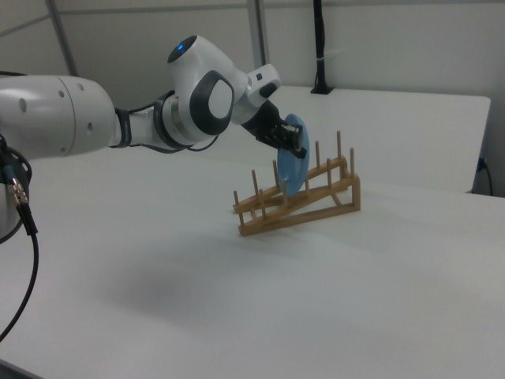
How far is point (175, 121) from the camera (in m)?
0.813
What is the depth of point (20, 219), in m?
0.549
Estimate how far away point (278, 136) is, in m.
0.972
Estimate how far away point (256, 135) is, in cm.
95.4
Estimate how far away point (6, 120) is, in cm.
56.2
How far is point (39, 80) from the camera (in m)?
0.603
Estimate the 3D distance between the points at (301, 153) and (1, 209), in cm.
64.0
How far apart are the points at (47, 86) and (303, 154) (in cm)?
56.3
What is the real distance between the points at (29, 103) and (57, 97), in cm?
3.6
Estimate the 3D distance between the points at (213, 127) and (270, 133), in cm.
20.7
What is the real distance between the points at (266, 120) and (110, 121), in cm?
35.3
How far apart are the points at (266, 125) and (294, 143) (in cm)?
8.1
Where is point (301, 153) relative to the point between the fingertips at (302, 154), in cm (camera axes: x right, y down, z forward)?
-0.5, 0.0, -1.9
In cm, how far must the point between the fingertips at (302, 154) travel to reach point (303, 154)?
2.1
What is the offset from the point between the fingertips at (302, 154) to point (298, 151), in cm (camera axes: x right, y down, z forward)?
-1.1, -0.5, -2.6
